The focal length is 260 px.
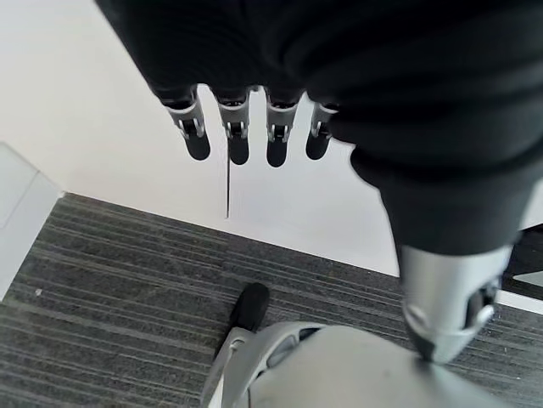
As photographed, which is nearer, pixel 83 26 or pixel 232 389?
pixel 232 389

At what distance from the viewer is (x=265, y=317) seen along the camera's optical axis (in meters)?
0.622

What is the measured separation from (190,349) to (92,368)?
0.193 meters

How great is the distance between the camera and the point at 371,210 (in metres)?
0.408

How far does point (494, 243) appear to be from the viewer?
2.43 inches

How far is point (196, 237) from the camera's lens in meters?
0.663

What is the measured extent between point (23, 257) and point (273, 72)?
0.772 metres

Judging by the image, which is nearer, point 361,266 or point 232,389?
point 232,389

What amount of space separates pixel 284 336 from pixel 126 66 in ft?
0.931

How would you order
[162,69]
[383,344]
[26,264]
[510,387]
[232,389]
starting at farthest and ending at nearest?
[510,387] > [26,264] > [232,389] > [383,344] > [162,69]

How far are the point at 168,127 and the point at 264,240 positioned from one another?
1.282ft

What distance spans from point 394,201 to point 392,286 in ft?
2.319

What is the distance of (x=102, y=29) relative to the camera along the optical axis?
0.225m

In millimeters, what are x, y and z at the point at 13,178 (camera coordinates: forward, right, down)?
(517, -525, -81)

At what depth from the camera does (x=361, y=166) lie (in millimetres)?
64

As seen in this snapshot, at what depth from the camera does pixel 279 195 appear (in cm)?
43.7

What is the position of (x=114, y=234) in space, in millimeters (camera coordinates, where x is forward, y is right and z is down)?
(635, -396, 36)

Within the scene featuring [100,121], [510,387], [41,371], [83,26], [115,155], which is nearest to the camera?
[83,26]

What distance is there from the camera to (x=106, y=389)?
1.730ft

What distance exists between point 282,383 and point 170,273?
565mm

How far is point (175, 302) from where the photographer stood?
0.605m

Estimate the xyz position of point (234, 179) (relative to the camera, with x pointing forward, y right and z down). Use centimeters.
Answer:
(42.3, -7.1, -6.3)

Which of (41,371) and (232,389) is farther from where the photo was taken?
(41,371)
